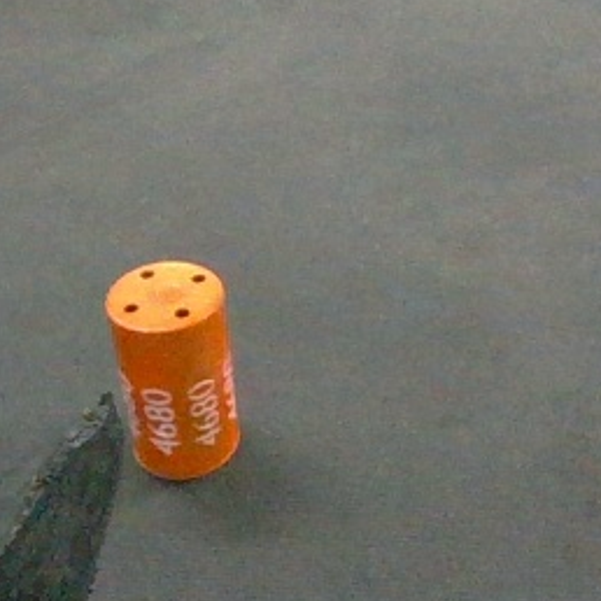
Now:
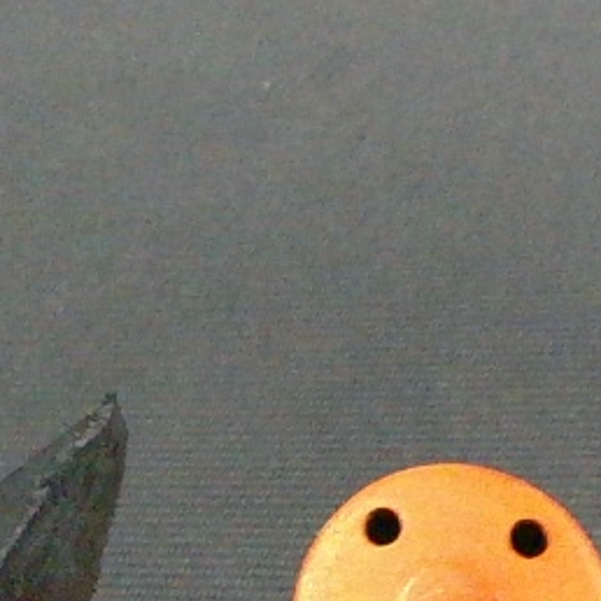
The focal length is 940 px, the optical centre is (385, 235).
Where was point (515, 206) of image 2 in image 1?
[265, 260]
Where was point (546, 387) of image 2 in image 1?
[258, 327]
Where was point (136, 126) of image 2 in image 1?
[65, 214]
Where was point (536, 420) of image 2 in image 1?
[249, 338]
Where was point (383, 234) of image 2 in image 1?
hidden
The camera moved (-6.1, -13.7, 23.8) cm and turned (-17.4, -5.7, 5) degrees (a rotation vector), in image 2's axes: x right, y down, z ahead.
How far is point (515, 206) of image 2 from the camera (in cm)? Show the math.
Match in image 1: (265, 260)
Lens distortion: small
With the camera's turn undone = (265, 260) rotated by (17.4, 5.7, -5) degrees = (347, -24)
Disparity in y = -24 - 206 = -230 px
Pixels from centre = -24 - 235 = -259 px
Depth = (focal length × move down - pixels from centre × move ahead) / disparity = (940 × (-13.7) - (-259) × 23.8) / (-230) = (-12878 - (-6164.2)) / (-230) = -6713.8 / (-230) = 29.2 cm
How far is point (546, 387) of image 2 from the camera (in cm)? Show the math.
Match in image 1: (258, 327)
Lens distortion: small
With the camera's turn undone = (258, 327) rotated by (17.4, 5.7, -5) degrees = (348, 46)
Disparity in y = 46 - 387 = -341 px
Pixels from centre = 46 - 235 = -189 px
Depth = (focal length × move down - pixels from centre × move ahead) / disparity = (940 × (-13.7) - (-189) × 23.8) / (-341) = (-12878 - (-4498.2)) / (-341) = -8379.8 / (-341) = 24.6 cm
